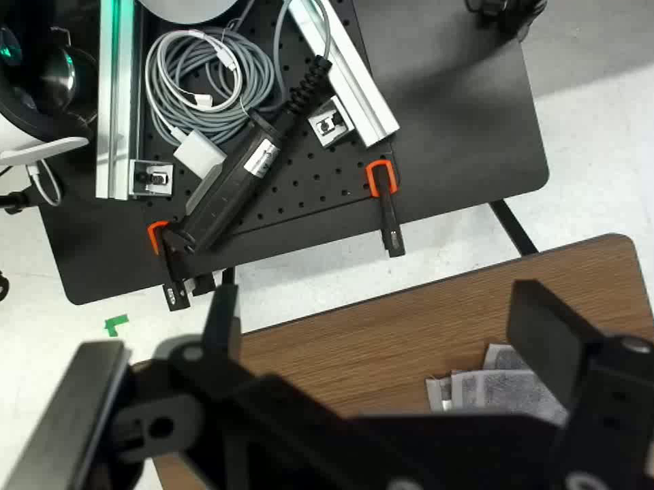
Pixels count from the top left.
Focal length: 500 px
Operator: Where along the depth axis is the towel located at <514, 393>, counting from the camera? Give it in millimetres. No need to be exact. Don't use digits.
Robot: five hundred ninety-eight millimetres
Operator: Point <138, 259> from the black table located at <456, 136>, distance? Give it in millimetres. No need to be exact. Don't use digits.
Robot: four hundred twelve millimetres
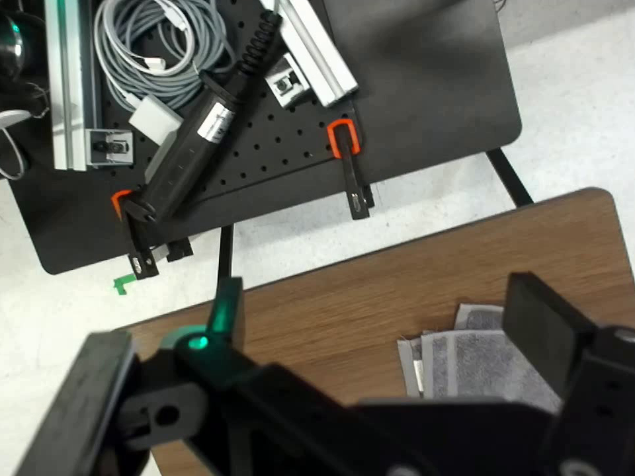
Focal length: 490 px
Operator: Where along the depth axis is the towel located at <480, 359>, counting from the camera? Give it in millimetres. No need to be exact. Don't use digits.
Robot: five hundred seventy millimetres
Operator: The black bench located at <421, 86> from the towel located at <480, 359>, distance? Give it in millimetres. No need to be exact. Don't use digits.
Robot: three hundred sixteen millimetres
